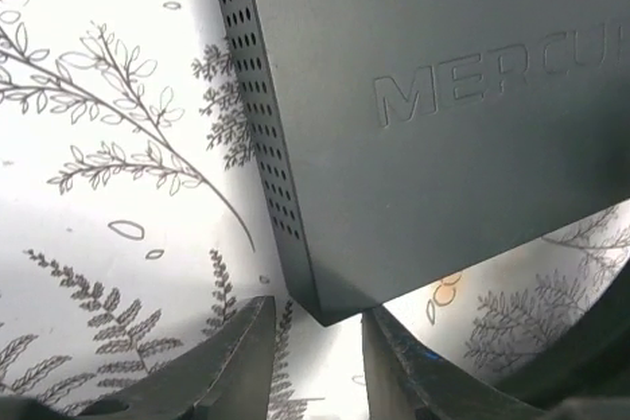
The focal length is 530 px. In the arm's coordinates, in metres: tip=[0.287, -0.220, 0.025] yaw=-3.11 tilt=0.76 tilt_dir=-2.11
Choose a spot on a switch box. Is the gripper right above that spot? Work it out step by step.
Switch box: at (506, 96)
Spot straight below the gripper: (303, 303)
Offset right in the picture ~ 0.045 m
Offset up in the picture ~ 0.060 m
Picture right, in the arm's axes = (cos(yaw), sin(yaw)) = (cos(-3.11), sin(-3.11)) = (-1.000, -0.032)
Picture up, in the arm's axes = (-sin(yaw), cos(yaw)) = (0.032, -1.000)
Move = offset right * picture right + offset up * picture up = 0.045 * (-1.000, -0.032) + 0.060 * (0.032, -1.000) = (-0.043, -0.061) m
New position = tip + move = (0.287, -0.220) + (-0.043, -0.061) = (0.244, -0.281) m
Distance to move = sqrt((-0.043)**2 + (-0.061)**2) = 0.075 m
Lined up (within 0.02 m)? 0.075 >= 0.02, so no
